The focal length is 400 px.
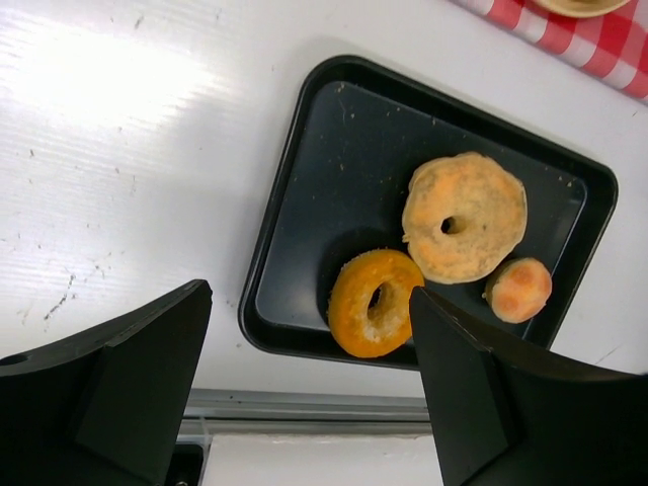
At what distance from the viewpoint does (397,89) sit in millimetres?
306

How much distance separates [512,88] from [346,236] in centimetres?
19.7

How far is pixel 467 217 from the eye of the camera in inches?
12.88

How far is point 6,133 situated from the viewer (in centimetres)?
25.2

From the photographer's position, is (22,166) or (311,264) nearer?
(22,166)

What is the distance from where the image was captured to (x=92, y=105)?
0.858 feet

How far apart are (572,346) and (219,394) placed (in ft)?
1.36

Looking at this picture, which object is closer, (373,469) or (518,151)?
(518,151)

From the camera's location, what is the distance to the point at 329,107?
0.31 meters

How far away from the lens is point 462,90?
33.5 cm

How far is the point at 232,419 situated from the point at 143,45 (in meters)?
0.32

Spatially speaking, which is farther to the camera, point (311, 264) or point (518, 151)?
point (518, 151)

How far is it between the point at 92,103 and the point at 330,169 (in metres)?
0.17

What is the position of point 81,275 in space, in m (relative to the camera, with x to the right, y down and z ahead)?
(-0.179, 0.022, 0.291)

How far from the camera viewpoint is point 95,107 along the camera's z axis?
0.861 ft

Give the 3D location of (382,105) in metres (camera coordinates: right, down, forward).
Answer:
(0.047, -0.113, 0.319)

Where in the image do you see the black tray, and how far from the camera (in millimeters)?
(304, 182), 319 millimeters

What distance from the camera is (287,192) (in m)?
0.32
